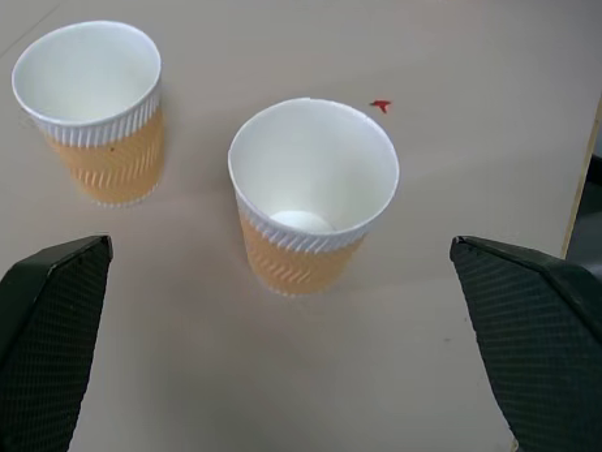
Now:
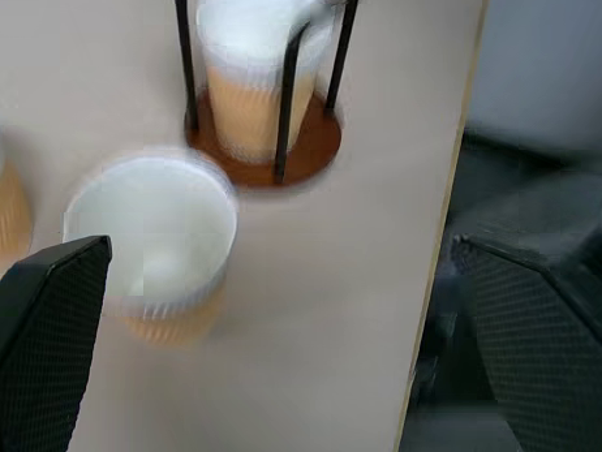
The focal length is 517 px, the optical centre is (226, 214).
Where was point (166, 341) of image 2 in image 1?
[301, 288]
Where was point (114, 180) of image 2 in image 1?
[276, 119]
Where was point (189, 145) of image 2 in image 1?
hidden
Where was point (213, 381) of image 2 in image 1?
[338, 335]
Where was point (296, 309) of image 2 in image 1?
[426, 278]
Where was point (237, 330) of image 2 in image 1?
[365, 290]
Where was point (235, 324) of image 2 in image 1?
[363, 284]
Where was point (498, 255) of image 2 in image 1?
on the gripper
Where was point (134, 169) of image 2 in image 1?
[298, 111]
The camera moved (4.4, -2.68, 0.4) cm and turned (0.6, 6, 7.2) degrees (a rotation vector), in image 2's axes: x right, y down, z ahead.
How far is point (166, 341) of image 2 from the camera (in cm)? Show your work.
Same point in image 1: (301, 288)
Lens distortion: small
Corrected for the turn = (301, 288) rotated by (-0.6, -6, -7.2) degrees = (255, 286)
Shift in x = 255 - 166 = 89 px
Pixels from centre = 255 - 226 = 29 px
Depth = (focal length · move right - pixels from centre · move ahead) / shift = (517 · 4.4 - 29 · 0.4) / 89 = (2274.8 - 11.6) / 89 = 2263.2 / 89 = 25.4 cm
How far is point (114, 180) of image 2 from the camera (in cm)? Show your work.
Same point in image 1: (276, 119)
Lens distortion: small
Corrected for the turn = (276, 119) rotated by (-0.6, -6, -7.2) degrees = (210, 123)
Shift in x = 210 - 114 = 96 px
Pixels from centre = 210 - 226 = -16 px
Depth = (focal length · move right - pixels from centre · move ahead) / shift = (517 · 4.4 - (-16) · 0.4) / 96 = (2274.8 - (-6.4)) / 96 = 2281.2 / 96 = 23.8 cm
